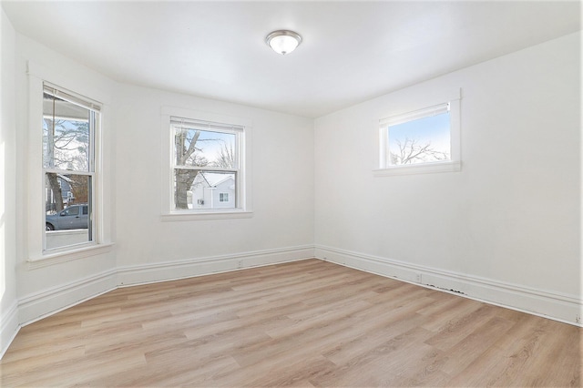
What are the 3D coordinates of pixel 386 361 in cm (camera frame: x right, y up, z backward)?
(66, -115, -201)

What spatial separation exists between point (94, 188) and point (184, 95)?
67.0 inches

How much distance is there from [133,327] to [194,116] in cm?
281

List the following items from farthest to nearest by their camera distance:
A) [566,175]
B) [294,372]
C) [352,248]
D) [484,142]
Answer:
[352,248], [484,142], [566,175], [294,372]

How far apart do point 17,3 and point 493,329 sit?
4.55 metres

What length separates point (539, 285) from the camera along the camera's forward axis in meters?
2.76

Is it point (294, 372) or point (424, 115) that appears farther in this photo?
point (424, 115)

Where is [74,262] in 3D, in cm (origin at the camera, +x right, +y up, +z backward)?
(-230, -73, -310)

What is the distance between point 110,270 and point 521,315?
4.43 m

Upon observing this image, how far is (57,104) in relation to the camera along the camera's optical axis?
9.82ft

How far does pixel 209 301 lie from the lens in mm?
3174

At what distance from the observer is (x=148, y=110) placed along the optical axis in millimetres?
3848

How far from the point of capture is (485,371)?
1893 mm

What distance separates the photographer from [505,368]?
193cm

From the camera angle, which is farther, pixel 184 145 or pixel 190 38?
pixel 184 145

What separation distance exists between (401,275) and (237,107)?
345 cm

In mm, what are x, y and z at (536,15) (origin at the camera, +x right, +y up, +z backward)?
(1967, 1427, -2344)

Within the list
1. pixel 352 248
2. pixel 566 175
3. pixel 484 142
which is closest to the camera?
pixel 566 175

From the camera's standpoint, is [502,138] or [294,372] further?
[502,138]

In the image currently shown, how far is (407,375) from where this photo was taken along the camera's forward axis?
1846 millimetres

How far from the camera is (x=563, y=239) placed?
264 centimetres

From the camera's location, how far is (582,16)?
237 centimetres

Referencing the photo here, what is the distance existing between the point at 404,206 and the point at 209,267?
289 centimetres
